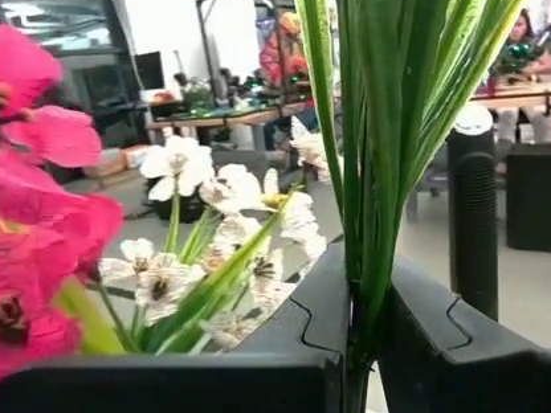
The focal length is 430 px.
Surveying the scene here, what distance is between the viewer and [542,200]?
225.7 cm

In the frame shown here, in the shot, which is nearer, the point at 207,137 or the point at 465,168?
the point at 465,168

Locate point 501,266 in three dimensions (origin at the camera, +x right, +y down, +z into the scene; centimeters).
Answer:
(125.4, 33.6, 227.0)

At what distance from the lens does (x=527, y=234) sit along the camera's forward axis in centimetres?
236.0

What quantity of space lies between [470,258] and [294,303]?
1258 mm

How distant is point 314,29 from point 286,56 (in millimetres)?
4032

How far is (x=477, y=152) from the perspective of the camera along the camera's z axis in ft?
3.503

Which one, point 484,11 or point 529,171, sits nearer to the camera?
point 484,11

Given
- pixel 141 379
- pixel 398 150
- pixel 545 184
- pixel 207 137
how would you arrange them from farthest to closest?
pixel 207 137 → pixel 545 184 → pixel 398 150 → pixel 141 379

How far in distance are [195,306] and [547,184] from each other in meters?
2.546

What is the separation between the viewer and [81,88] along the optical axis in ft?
17.654

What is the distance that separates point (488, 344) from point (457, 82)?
0.053m

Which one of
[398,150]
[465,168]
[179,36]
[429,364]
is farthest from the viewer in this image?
[179,36]

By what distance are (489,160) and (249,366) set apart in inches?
47.46

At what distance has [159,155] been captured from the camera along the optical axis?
0.741ft

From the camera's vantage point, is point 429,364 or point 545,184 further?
point 545,184

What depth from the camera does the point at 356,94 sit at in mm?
83

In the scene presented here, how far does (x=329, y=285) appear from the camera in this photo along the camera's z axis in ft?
0.262

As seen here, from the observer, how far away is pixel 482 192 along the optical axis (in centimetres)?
111.4

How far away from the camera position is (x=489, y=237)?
45.84 inches

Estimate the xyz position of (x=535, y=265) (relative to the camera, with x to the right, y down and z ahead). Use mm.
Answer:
(1426, 325, 2215)

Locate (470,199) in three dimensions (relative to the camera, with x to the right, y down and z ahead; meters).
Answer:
(0.536, -0.020, 1.127)

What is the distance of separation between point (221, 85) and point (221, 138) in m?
0.548
